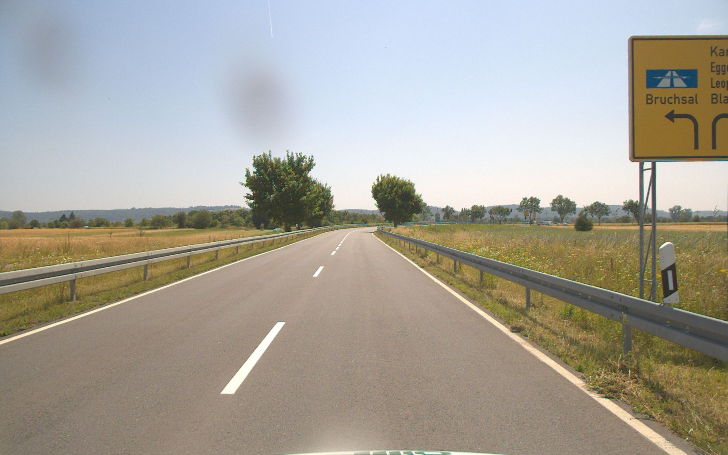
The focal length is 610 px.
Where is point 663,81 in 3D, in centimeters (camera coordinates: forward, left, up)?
(898, -430, 199)

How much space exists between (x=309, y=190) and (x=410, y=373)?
227 ft

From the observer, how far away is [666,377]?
5.96m

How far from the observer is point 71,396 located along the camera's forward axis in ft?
17.8

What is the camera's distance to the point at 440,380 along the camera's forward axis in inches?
236

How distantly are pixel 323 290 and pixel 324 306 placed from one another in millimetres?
2713

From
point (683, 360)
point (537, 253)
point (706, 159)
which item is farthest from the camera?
point (537, 253)

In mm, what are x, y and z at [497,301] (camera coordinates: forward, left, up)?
(11502, -2397, -1395)

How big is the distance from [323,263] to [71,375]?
16299 millimetres

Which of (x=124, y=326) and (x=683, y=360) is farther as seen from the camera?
(x=124, y=326)

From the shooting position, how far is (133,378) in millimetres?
6040

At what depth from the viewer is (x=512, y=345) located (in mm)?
7711

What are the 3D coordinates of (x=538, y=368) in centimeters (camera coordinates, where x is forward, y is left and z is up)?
(656, -180, -148)

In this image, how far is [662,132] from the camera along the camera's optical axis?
7.89 metres

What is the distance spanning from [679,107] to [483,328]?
4.22 metres

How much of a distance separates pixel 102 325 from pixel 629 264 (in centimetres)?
945

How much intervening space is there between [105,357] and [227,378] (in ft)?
6.08

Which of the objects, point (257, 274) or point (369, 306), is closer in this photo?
point (369, 306)

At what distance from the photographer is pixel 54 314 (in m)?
9.89

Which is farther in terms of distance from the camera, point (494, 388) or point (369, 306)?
point (369, 306)

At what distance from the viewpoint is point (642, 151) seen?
8966 millimetres

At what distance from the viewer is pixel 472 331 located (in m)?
8.78

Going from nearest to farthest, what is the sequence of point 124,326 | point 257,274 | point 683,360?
point 683,360, point 124,326, point 257,274
